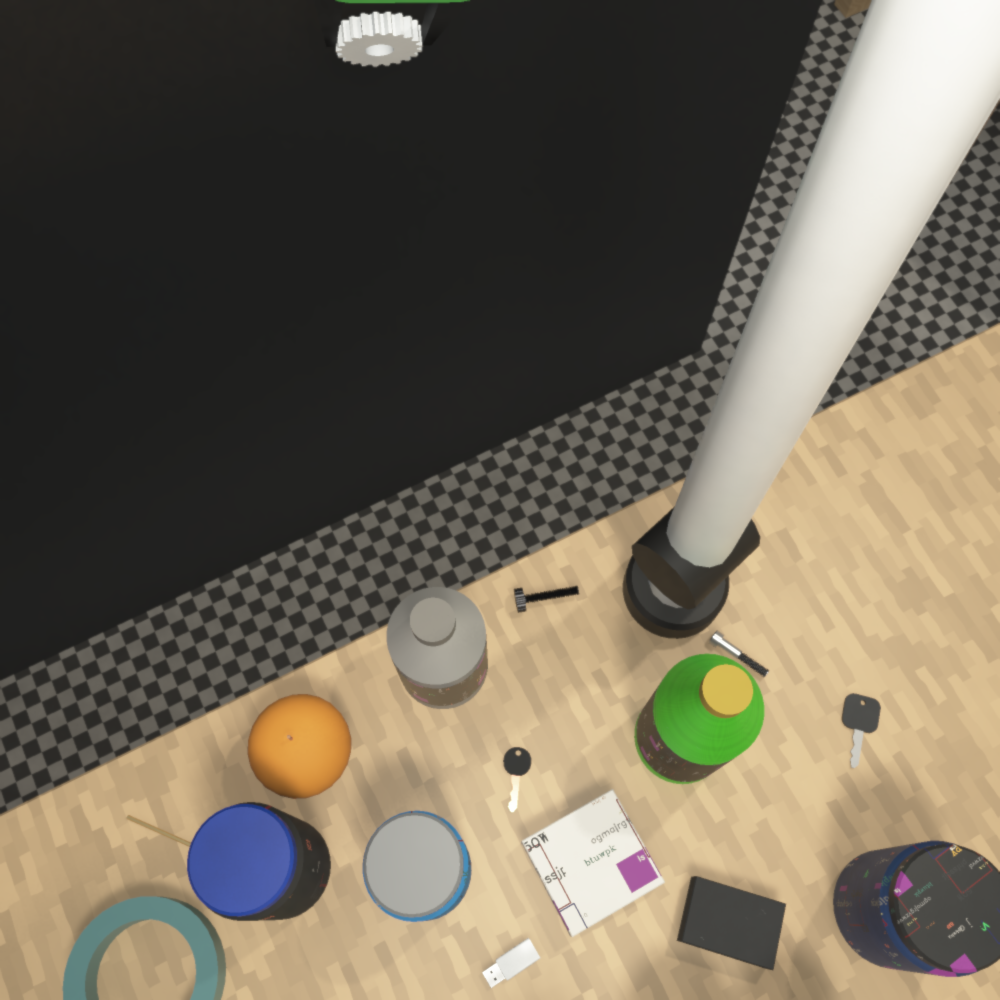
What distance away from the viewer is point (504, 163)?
3.364 ft

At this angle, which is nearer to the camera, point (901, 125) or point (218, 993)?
point (901, 125)

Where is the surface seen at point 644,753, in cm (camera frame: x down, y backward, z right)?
(18.5, -80.6, 10.6)

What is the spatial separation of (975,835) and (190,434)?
2.751 ft

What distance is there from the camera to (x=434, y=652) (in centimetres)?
73.9

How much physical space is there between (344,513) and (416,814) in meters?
0.898

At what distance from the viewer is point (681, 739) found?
0.698 meters

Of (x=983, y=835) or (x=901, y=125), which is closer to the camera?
(x=901, y=125)

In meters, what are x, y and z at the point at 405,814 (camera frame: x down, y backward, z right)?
(0.204, -0.715, -0.061)

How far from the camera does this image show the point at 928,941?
0.665 meters

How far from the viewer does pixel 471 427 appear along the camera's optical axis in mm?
1526

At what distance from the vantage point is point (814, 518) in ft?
2.948

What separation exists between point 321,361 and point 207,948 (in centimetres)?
61.9

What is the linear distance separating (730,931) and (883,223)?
1.821 feet

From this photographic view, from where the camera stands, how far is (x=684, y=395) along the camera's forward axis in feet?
5.451

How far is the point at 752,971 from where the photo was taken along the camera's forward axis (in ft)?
2.557

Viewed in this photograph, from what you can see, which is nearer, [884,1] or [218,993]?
[884,1]
